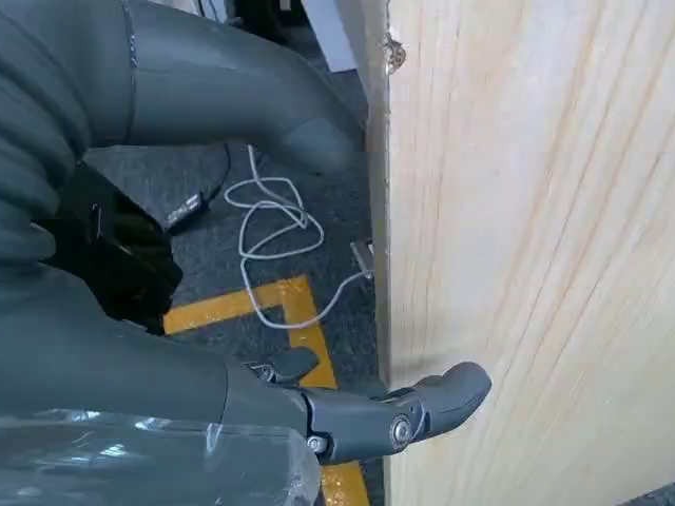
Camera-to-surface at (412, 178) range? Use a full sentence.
The z-distance from the camera to the surface at (412, 178) is 114 millimeters.
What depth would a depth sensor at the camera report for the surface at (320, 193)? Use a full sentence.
From the viewpoint of this photo, the surface at (320, 193) is 1105 millimeters away.
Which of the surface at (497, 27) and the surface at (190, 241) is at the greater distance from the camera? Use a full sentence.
Between the surface at (497, 27) and the surface at (190, 241), the more distant from the lens is the surface at (190, 241).
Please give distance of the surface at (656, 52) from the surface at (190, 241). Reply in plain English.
Straight-line distance, the surface at (656, 52) to the surface at (190, 241): 969 millimeters.
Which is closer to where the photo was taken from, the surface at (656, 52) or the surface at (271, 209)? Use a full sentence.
In the comparison between the surface at (656, 52) and the surface at (271, 209), the closer to the camera is the surface at (656, 52).
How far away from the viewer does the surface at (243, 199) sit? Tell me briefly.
The scene depth at the surface at (243, 199) is 1080 millimeters.
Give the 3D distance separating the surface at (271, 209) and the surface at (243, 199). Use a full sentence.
The real-world distance between the surface at (271, 209) and the surface at (243, 199) is approximately 73 millimeters.
